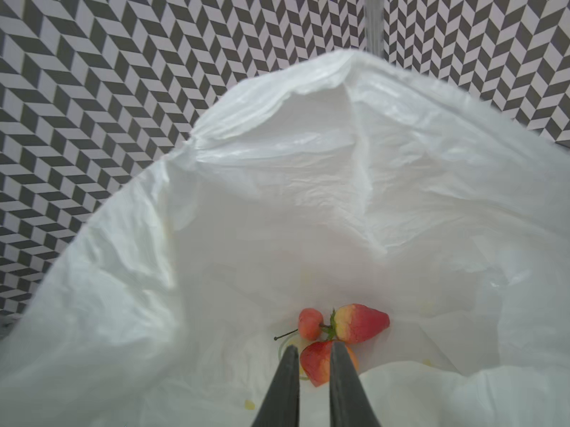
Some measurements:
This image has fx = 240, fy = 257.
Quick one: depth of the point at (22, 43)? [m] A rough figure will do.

About 0.34 metres.

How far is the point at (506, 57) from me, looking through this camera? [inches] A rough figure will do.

About 15 inches.

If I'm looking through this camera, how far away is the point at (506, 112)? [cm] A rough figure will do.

About 42 centimetres.

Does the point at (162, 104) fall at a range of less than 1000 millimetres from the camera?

Yes.

